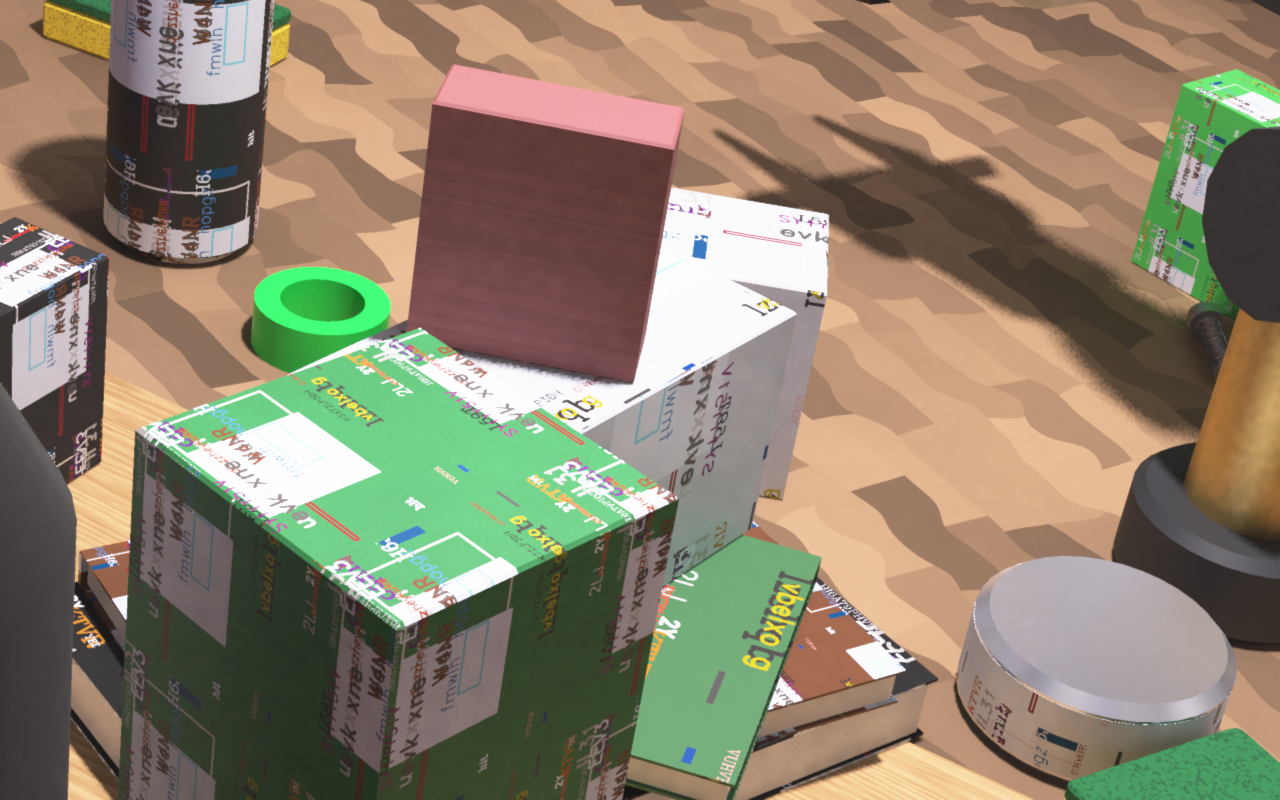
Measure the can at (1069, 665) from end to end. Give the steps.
Real size ≈ 8.3 cm
Opposite edges: (967, 631), (1222, 716)
Size in the image = √((1222 − 967)² + (716 − 631)²) = 269 px
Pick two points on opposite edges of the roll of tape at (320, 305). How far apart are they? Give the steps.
Real size ≈ 5.2 cm
Opposite edges: (251, 337), (371, 282)
Size in the image = √((371 − 251)² + (337 − 282)²) = 132 px
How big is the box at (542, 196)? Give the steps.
Real size ≈ 7.7 cm
Opposite edges: (512, 359), (564, 85)
Size in the image = √((564 − 512)² + (359 − 85)²) = 279 px
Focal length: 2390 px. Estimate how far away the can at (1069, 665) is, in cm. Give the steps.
Depth = focal length × real size ÷ size in the image = 2390 × 8.3 ÷ 269 = 73.7 cm
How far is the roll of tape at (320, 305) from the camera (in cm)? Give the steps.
Depth = focal length × real size ÷ size in the image = 2390 × 5.2 ÷ 132 = 94.2 cm
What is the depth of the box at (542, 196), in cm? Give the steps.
Depth = focal length × real size ÷ size in the image = 2390 × 7.7 ÷ 279 = 66.0 cm
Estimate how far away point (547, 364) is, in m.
0.666
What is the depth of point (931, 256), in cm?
104.8
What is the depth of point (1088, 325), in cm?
101.5
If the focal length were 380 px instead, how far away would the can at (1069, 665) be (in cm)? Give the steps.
Depth = focal length × real size ÷ size in the image = 380 × 8.3 ÷ 269 = 11.7 cm
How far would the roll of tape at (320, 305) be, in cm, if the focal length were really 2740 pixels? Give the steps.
Depth = focal length × real size ÷ size in the image = 2740 × 5.2 ÷ 132 = 107.9 cm
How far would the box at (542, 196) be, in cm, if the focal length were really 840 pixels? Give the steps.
Depth = focal length × real size ÷ size in the image = 840 × 7.7 ÷ 279 = 23.2 cm
